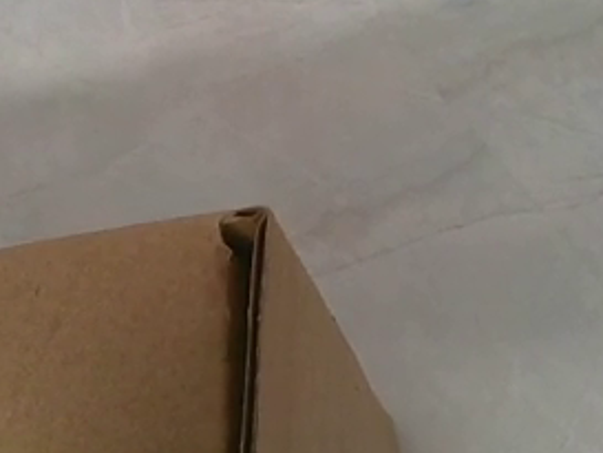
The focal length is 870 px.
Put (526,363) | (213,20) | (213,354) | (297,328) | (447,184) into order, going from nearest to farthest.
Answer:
(213,354), (297,328), (526,363), (447,184), (213,20)

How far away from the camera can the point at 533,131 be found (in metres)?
0.270

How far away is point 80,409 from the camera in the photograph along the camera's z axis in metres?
0.097

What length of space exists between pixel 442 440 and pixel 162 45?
0.165 meters

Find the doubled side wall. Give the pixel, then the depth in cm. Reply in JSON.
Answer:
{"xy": [246, 423], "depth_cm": 9.3}

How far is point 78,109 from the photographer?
306 mm

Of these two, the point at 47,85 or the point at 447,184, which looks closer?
the point at 447,184

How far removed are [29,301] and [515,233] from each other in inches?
7.19

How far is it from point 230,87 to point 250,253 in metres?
0.204

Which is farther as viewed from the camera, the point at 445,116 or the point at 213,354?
the point at 445,116

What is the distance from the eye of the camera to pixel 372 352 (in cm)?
25.5

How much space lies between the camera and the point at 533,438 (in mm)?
239

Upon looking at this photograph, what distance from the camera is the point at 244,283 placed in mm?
98

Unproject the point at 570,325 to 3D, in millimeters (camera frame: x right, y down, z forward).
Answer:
(72, 27, 247)

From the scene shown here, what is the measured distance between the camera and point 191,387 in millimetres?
95

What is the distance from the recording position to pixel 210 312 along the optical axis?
3.84 inches

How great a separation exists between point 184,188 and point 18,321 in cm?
18.5

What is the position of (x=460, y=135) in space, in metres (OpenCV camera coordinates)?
(0.048, -0.028, 0.273)
